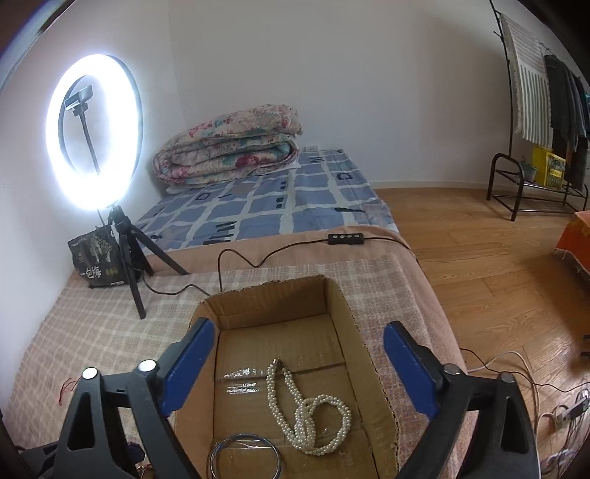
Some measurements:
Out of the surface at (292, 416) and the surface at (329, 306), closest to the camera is the surface at (292, 416).
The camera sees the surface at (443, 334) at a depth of 24.3 centimeters.
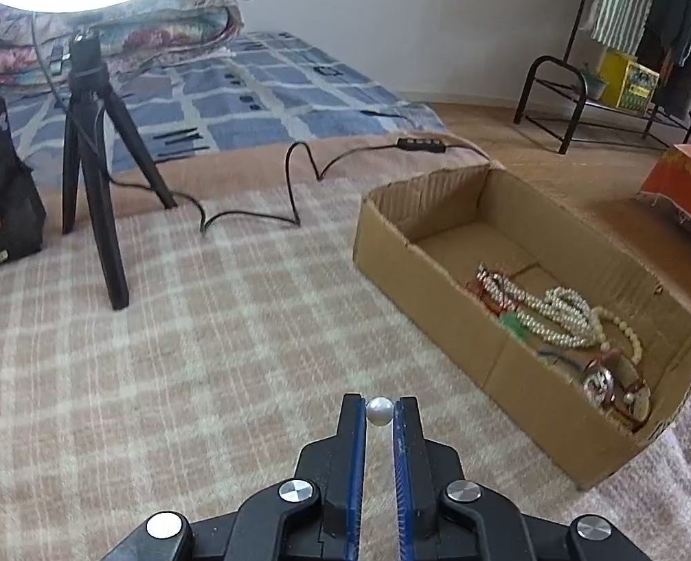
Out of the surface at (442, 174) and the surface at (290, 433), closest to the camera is the surface at (290, 433).
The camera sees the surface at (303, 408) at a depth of 24.1 centimeters.
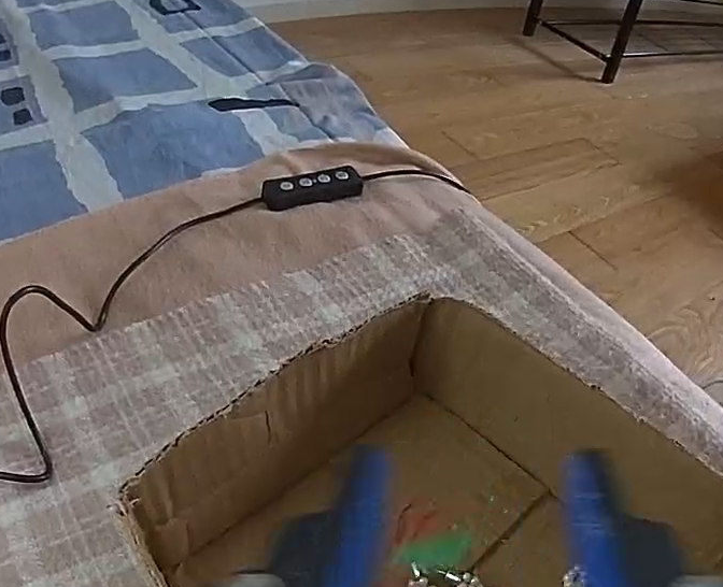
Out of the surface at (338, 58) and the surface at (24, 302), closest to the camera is the surface at (24, 302).
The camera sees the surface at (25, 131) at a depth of 50.6 centimeters.
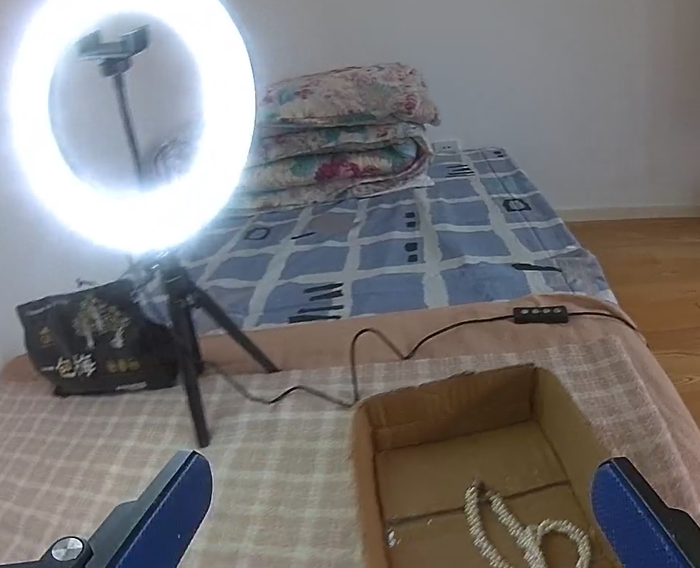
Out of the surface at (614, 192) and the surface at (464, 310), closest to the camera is the surface at (464, 310).
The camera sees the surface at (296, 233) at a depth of 99.6 centimeters.
